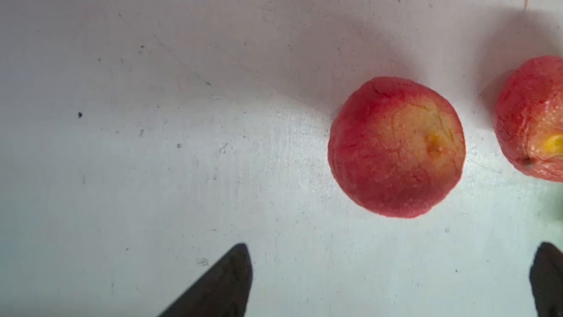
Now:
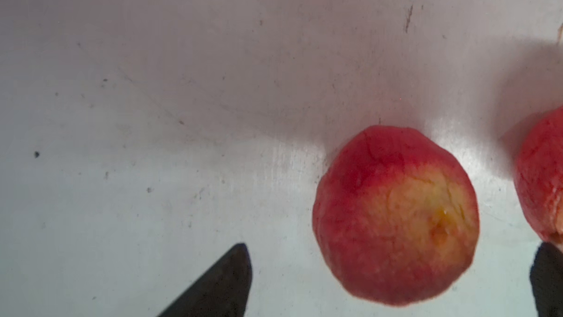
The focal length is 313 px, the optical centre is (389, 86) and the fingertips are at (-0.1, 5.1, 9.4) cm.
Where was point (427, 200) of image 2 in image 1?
[423, 122]
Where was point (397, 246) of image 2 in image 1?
[401, 155]
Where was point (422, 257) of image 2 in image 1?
[421, 165]
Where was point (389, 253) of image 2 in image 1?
[395, 162]
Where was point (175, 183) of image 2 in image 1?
[202, 139]
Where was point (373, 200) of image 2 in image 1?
[381, 122]
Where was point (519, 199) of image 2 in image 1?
[498, 139]
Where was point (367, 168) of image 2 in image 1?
[374, 100]
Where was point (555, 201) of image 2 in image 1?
[525, 130]
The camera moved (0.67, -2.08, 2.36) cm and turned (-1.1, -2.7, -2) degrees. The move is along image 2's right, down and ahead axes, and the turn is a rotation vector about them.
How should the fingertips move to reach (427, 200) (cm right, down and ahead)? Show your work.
In image 1: (423, 122)
Lens distortion: small
With the camera's turn undone = (423, 122) rotated by (1.1, 2.7, 2) degrees = (437, 118)
Disparity in y = 118 - 200 = -82 px
Pixels from centre = 118 - 86 = 32 px
Depth = (focal length * move down - pixels from centre * move ahead) / disparity = (313 * (-2.08) - 32 * 2.36) / (-82) = (-651.04 - 75.52) / (-82) = -726.56 / (-82) = 8.9 cm
Right of the camera ~ 1.1 cm
Down from the camera ~ 3.0 cm
Offset = (right, down, depth) - fingertips = (1.1, 3.0, 8.9) - (-0.1, 5.1, 9.4) = (1.2, -2.1, -0.5) cm
Between the fingers? no
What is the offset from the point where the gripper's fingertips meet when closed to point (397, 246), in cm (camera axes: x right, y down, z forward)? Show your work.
In image 1: (401, 155)
Lens distortion: small
With the camera's turn undone = (401, 155) rotated by (1.1, 2.7, 2) degrees = (413, 150)
Disparity in y = 150 - 246 = -96 px
Pixels from centre = 150 - 86 = 64 px
Depth = (focal length * move down - pixels from centre * move ahead) / disparity = (313 * (-2.08) - 64 * 2.36) / (-96) = (-651.04 - 151.04) / (-96) = -802.08 / (-96) = 8.4 cm
Right of the camera ~ 0.2 cm
Down from the camera ~ 4.0 cm
Offset = (right, down, depth) - fingertips = (0.2, 4.0, 8.4) - (-0.1, 5.1, 9.4) = (0.3, -1.1, -1.0) cm
Between the fingers? maybe
